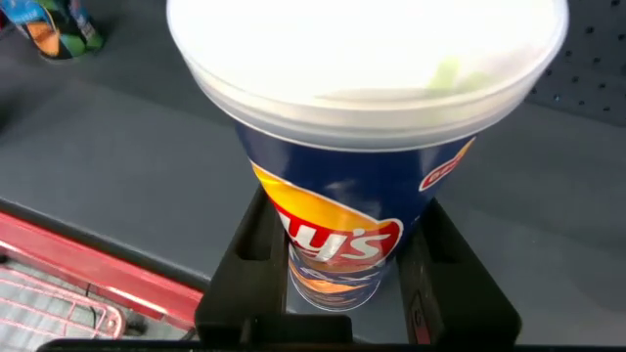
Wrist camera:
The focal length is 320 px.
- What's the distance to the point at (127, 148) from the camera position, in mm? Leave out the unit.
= 294
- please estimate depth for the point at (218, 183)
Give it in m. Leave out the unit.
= 0.281
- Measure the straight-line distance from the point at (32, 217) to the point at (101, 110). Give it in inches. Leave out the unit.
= 4.5
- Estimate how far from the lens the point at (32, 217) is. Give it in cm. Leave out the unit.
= 25.7
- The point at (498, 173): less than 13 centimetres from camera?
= no
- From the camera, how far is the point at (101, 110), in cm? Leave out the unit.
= 31.6
